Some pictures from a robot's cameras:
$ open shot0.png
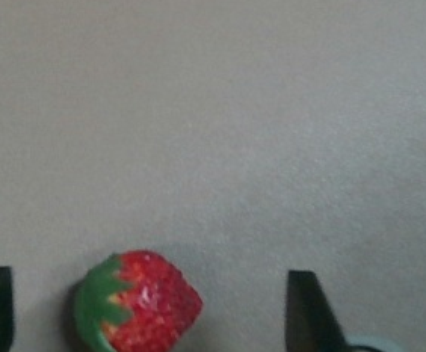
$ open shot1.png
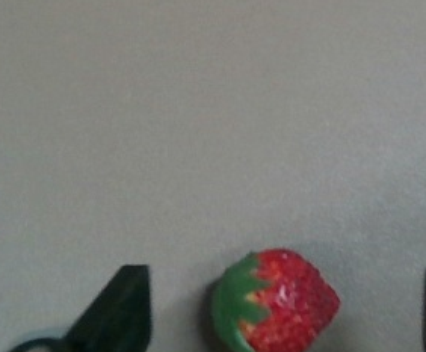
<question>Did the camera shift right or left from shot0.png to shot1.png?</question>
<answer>Left</answer>
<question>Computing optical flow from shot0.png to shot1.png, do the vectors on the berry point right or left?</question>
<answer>Right</answer>
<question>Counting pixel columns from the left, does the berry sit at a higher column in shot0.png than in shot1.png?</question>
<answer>No</answer>
